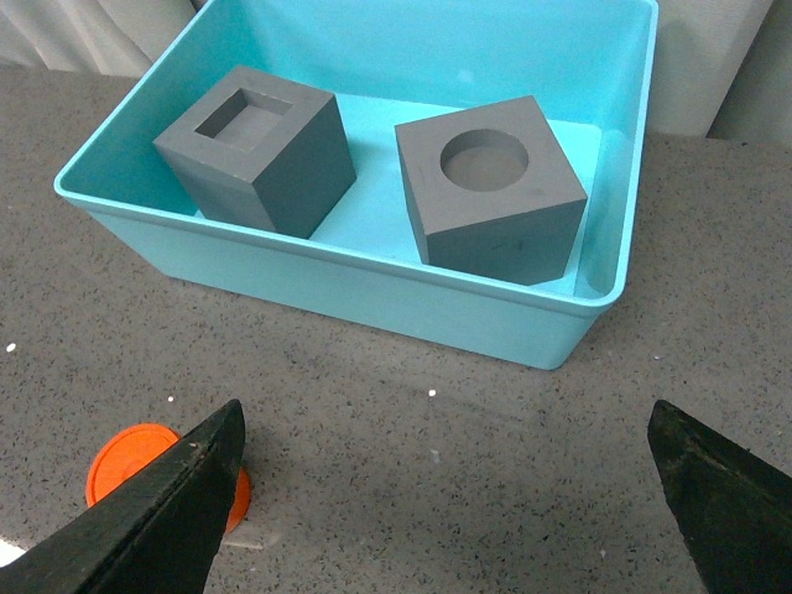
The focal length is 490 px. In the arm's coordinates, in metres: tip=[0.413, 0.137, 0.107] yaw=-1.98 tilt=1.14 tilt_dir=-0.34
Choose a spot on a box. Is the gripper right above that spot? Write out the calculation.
Box: at (400, 61)
Spot straight below the gripper: (463, 552)
Offset right in the picture ≈ -0.025 m
Offset up in the picture ≈ 0.357 m
Picture right, in the arm's axes = (cos(yaw), sin(yaw)) = (cos(-1.98), sin(-1.98)) = (-0.398, -0.917)
Picture up, in the arm's axes = (-sin(yaw), cos(yaw)) = (0.917, -0.398)
Move = offset right × picture right + offset up × picture up = -0.025 × (-0.398, -0.917) + 0.357 × (0.917, -0.398) = (0.337, -0.119) m
New position = tip + move = (0.413, 0.137) + (0.337, -0.119) = (0.750, 0.018) m
Length of the move = √(0.337² + (-0.119)²) = 0.357 m
Lined up (within 0.02 m)? 0.357 ≥ 0.02, so no
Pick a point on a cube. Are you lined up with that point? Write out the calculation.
Cube: at (256, 151)
Spot straight below the gripper: (463, 552)
Offset right in the picture ≈ -0.111 m
Offset up in the picture ≈ 0.214 m
Picture right, in the arm's axes = (cos(yaw), sin(yaw)) = (cos(-1.98), sin(-1.98)) = (-0.398, -0.917)
Picture up, in the arm's axes = (-sin(yaw), cos(yaw)) = (0.917, -0.398)
Move = offset right × picture right + offset up × picture up = -0.111 × (-0.398, -0.917) + 0.214 × (0.917, -0.398) = (0.240, 0.017) m
New position = tip + move = (0.413, 0.137) + (0.240, 0.017) = (0.653, 0.154) m
Length of the move = √(0.240² + 0.017²) = 0.241 m
Lined up (within 0.02 m)? 0.241 ≥ 0.02, so no
